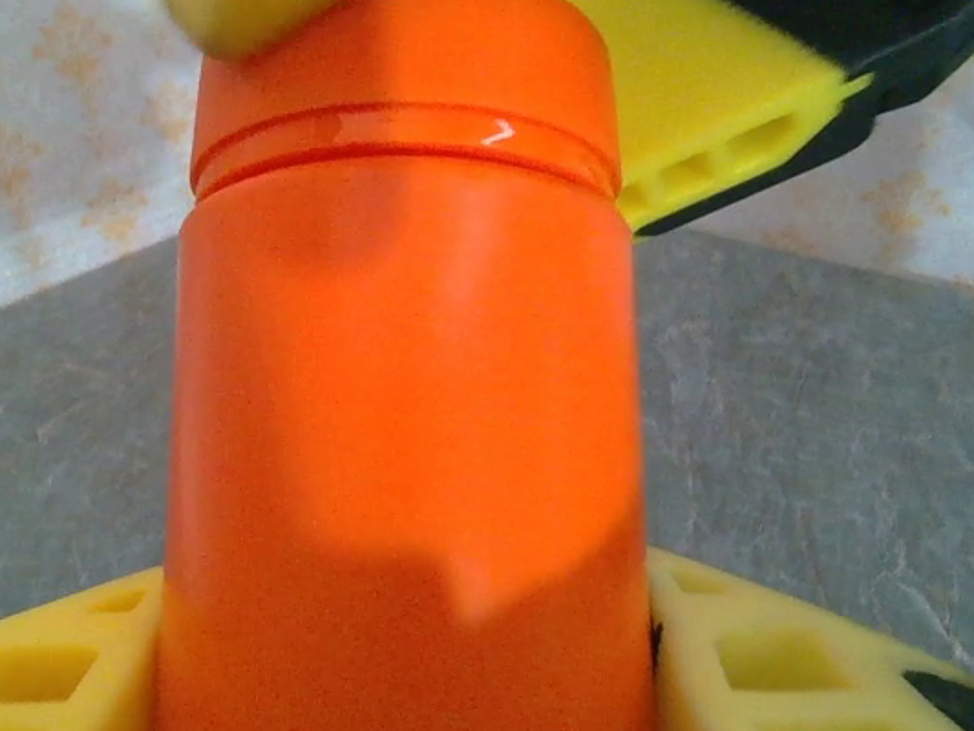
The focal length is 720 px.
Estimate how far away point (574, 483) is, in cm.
6.4
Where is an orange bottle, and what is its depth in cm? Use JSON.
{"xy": [406, 552], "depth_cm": 5.8}
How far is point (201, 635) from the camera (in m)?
0.064
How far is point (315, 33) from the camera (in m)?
0.067
